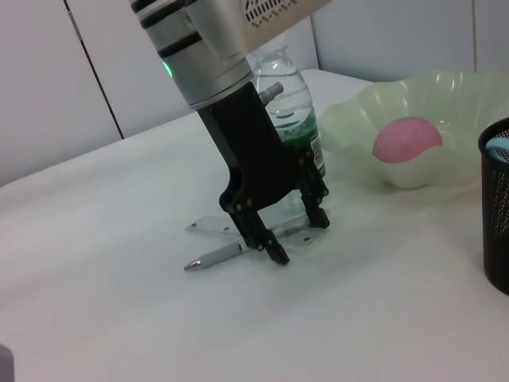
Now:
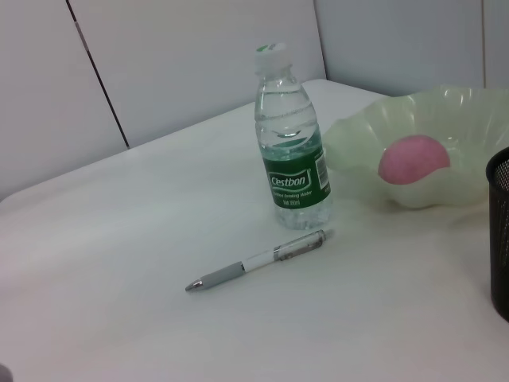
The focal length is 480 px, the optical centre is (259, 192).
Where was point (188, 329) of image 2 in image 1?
[187, 306]
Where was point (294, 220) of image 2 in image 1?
[290, 201]
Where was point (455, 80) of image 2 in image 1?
[446, 66]
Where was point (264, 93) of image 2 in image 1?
[259, 76]
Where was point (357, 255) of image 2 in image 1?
[352, 233]
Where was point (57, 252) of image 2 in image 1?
[54, 238]
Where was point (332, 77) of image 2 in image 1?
[325, 67]
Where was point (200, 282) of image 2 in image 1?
[198, 261]
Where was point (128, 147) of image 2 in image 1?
[122, 137]
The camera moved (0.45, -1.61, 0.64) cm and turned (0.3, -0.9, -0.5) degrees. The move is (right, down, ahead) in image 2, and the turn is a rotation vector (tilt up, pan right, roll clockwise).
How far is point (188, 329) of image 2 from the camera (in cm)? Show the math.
In image 1: (187, 306)
Lens distortion: small
Corrected for the turn = (187, 306) rotated by (-0.3, 0.9, 0.5) degrees = (194, 308)
Parallax in y = 308 - 329 = -21 px
Pixels from centre = 308 - 192 = 116 px
Depth = (focal length * move down - pixels from centre * move ahead) / parallax = (480 * (-1.61) - 116 * 0.64) / (-21) = (-772.8 - 74.24) / (-21) = -847.04 / (-21) = 40.3 cm
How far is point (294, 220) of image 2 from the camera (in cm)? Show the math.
In image 1: (290, 201)
Lens distortion: small
Corrected for the turn = (290, 201) rotated by (-0.3, 0.9, 0.5) degrees = (297, 204)
Parallax in y = 204 - 220 = -16 px
Pixels from centre = 204 - 192 = 12 px
Depth = (focal length * move down - pixels from centre * move ahead) / parallax = (480 * (-1.61) - 12 * 0.64) / (-16) = (-772.8 - 7.68) / (-16) = -780.48 / (-16) = 48.8 cm
